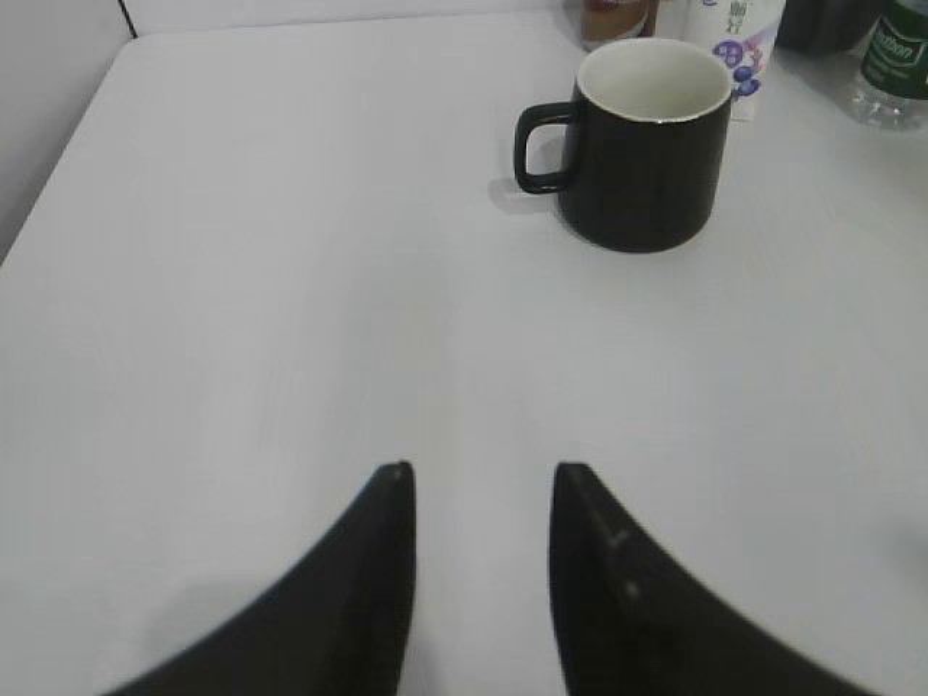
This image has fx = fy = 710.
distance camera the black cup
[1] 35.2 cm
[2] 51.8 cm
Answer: 1
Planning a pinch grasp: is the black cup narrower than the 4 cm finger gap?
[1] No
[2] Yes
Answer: 1
